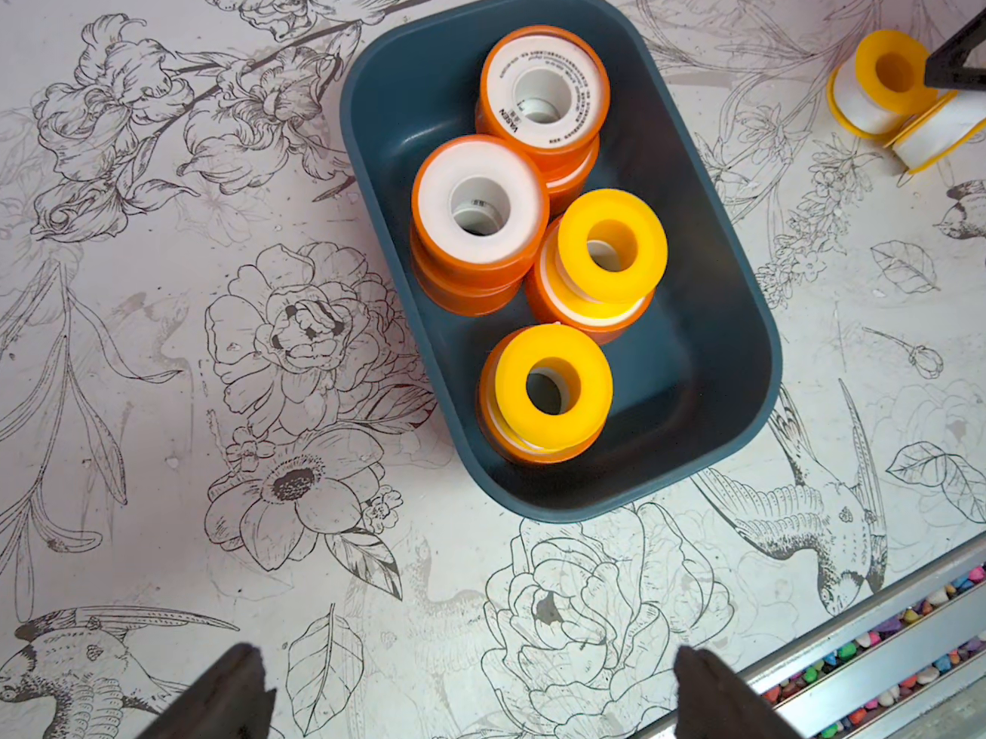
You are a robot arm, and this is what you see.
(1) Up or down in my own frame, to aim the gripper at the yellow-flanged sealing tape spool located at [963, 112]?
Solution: Up.
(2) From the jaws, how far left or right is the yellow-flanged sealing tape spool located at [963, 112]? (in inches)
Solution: Right: 11.1 in.
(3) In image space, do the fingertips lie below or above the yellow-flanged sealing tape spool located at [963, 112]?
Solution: Below.
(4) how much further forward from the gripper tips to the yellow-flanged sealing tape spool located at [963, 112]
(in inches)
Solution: 10.4 in.
